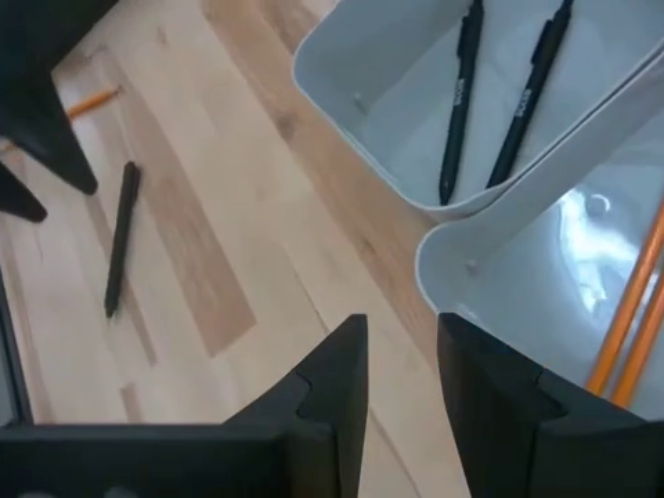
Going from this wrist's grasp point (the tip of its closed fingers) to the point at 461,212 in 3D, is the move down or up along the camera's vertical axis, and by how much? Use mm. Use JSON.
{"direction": "up", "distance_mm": 36}

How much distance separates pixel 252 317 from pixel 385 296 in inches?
3.96

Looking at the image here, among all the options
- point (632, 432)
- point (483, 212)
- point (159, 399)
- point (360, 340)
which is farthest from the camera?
point (159, 399)

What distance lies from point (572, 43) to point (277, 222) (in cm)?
22.3

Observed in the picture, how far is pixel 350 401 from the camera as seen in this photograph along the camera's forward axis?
70 millimetres

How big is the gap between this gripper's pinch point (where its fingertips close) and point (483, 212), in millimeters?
120

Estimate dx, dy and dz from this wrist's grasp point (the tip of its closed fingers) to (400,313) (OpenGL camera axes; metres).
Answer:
(0.025, -0.020, -0.166)

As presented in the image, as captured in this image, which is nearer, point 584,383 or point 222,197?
point 584,383

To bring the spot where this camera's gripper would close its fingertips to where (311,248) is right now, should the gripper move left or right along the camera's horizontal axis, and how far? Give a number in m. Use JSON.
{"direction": "left", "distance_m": 0.031}

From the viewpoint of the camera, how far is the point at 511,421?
64 millimetres

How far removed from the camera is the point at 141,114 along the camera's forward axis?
0.43m

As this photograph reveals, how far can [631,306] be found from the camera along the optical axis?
21.2 cm

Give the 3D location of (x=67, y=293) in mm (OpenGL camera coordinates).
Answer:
(-240, -41, -420)

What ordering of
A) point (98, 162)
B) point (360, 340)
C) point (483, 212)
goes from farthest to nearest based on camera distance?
point (98, 162), point (483, 212), point (360, 340)

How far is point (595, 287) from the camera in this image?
227 mm

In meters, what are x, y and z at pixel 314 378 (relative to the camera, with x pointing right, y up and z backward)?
(-0.003, -0.021, -0.072)

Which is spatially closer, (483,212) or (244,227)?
(483,212)

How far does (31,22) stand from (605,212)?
293 millimetres

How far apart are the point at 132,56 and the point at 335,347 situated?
47.7cm

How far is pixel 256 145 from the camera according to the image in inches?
14.16

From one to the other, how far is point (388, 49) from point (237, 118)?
14.6 cm

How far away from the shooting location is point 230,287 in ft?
1.11

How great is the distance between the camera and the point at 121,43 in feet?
1.56

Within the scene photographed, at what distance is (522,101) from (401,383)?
0.18 metres

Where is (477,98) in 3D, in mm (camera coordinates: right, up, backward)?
(93, 95, -281)

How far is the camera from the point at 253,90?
0.38 meters

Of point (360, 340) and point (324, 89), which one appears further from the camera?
point (324, 89)
